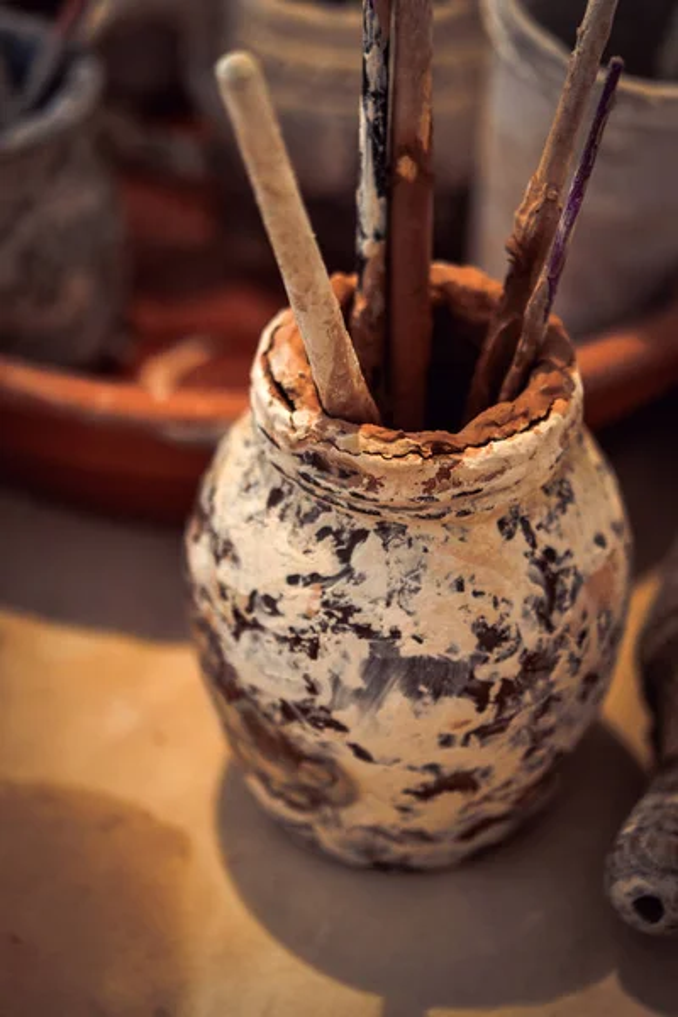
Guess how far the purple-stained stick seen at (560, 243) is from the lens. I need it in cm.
38
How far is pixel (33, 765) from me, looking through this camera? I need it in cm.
50
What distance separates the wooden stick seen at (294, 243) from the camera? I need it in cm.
35
